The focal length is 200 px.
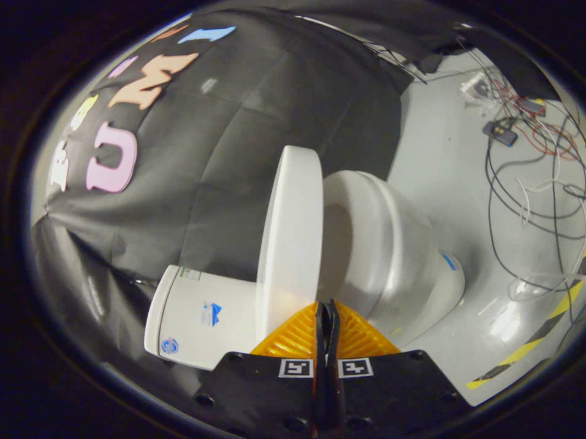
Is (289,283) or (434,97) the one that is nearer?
(289,283)

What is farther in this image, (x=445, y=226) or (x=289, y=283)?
(x=445, y=226)

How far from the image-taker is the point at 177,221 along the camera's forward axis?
2.193 feet

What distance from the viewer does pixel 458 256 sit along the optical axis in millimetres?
371

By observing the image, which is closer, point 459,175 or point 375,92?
point 459,175

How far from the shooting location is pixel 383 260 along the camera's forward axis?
0.526 feet

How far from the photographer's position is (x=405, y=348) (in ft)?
1.252

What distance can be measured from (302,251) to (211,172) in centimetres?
61.2

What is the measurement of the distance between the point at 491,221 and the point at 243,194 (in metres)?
0.753

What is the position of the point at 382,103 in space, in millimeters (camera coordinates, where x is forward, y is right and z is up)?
(644, 343, 568)

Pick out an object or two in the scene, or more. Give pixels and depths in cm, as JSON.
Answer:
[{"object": "bowl", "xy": [385, 256], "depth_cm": 16.1}, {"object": "white tank", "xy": [201, 316], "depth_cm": 38.7}, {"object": "grey floor", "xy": [452, 158], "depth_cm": 46.6}, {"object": "toilet lid", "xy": [292, 235], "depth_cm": 13.7}]

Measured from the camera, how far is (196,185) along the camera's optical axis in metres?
0.638

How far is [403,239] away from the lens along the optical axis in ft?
0.544

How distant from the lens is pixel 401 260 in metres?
0.158

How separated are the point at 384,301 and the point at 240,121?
2.256 ft

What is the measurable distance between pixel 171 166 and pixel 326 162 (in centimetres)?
56.3

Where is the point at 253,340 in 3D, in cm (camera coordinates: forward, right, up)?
(37.8, -10.7, -31.6)

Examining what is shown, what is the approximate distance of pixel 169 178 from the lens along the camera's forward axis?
1.999ft
